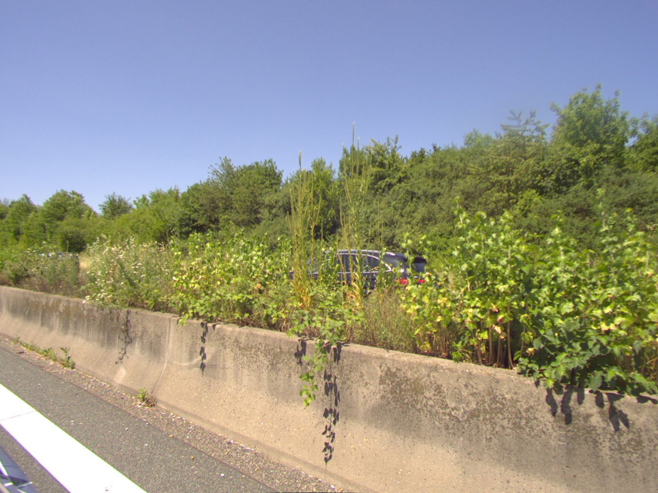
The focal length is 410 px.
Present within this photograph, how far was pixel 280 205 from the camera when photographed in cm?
3811

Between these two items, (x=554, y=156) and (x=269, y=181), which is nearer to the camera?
(x=554, y=156)

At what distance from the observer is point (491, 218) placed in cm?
245

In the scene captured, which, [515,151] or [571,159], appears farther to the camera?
[515,151]

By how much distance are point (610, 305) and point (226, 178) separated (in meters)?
44.5

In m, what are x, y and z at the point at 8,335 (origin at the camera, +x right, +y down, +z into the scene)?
(-5.50, 1.47, 6.85)

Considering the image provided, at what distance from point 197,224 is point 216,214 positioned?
2463 mm

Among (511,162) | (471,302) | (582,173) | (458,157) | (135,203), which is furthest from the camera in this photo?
(135,203)

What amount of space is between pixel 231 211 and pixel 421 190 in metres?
21.4

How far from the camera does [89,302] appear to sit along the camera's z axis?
5.27 meters

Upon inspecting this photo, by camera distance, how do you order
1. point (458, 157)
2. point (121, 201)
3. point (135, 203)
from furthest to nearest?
point (121, 201)
point (135, 203)
point (458, 157)

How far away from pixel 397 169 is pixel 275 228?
458 inches

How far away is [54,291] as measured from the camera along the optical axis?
7022 millimetres

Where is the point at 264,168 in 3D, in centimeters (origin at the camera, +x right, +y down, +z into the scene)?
(-711, -829, 4473)

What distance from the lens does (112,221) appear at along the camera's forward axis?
70864 millimetres

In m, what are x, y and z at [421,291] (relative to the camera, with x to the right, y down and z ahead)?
(0.79, 0.38, 3.55)

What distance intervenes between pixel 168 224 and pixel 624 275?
50811 millimetres

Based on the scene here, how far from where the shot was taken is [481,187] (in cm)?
2653

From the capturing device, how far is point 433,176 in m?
30.9

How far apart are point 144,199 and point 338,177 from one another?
38.8 metres

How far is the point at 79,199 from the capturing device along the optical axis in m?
77.9

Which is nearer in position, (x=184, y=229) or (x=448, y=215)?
(x=448, y=215)

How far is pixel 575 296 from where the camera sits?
2.15 m
